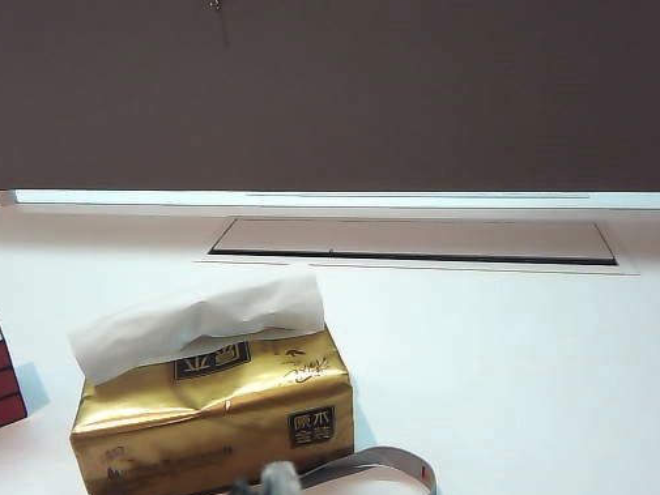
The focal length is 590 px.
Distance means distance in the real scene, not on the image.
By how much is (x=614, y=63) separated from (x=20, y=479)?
577mm

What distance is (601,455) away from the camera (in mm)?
321

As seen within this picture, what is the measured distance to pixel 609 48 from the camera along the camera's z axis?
0.557 m

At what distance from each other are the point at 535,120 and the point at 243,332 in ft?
1.350

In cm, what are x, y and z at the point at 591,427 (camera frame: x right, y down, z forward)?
(14.8, 10.2, 34.0)

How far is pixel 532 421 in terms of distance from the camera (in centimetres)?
34.7

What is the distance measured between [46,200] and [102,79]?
19.6cm

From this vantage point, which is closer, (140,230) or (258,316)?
(258,316)

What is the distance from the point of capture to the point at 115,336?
0.957 ft

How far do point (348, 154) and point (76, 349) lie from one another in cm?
41.0

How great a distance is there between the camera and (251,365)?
30.3 centimetres

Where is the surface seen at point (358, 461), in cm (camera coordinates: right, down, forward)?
(1.5, 11.3, 31.2)

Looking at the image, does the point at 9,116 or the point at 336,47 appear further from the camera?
the point at 9,116

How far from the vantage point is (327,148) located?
641 mm

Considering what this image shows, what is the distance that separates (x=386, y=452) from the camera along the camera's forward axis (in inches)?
12.41

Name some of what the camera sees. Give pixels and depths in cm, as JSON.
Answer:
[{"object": "tissue", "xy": [201, 319], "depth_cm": 30.4}, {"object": "box", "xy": [214, 421], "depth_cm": 28.1}]

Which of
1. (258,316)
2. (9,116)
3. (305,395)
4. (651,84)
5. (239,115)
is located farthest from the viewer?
(9,116)

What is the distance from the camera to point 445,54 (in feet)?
1.904
